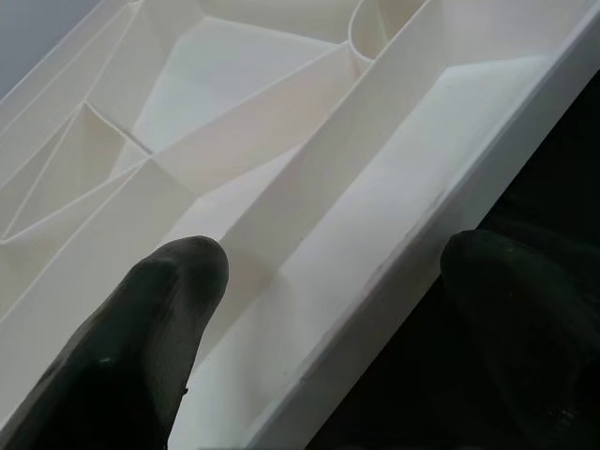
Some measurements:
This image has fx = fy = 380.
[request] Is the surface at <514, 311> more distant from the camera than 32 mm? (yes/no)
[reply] Yes.
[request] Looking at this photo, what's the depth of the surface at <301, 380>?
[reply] ~77 mm.
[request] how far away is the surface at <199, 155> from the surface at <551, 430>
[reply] ~143 mm.
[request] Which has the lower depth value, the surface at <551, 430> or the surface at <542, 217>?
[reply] The surface at <551, 430>.
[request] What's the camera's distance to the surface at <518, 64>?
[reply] ~125 mm.
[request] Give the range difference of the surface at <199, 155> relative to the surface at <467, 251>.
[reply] ~75 mm.
